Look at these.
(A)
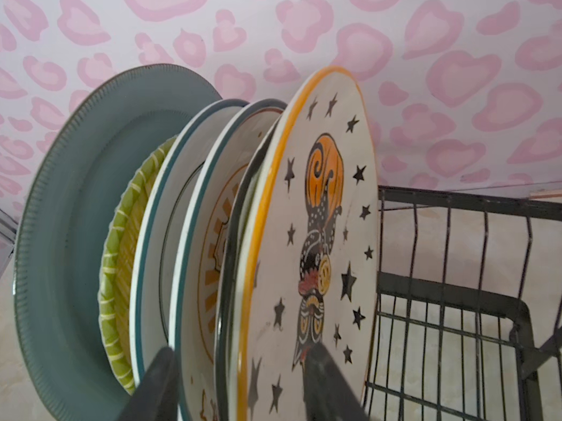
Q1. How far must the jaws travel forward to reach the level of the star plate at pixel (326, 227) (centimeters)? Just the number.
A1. 12.3

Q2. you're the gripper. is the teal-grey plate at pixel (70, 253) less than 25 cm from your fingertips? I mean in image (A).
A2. yes

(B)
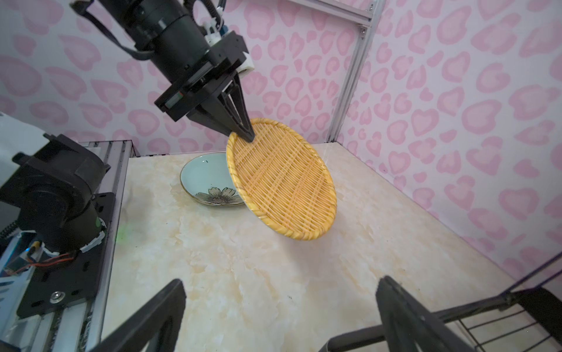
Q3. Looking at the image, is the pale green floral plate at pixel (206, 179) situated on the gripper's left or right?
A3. left

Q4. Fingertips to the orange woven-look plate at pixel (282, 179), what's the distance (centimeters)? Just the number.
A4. 19.5

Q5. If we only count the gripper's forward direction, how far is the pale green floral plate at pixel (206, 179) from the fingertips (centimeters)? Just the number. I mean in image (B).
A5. 35.8

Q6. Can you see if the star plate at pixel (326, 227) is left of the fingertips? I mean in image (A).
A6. no

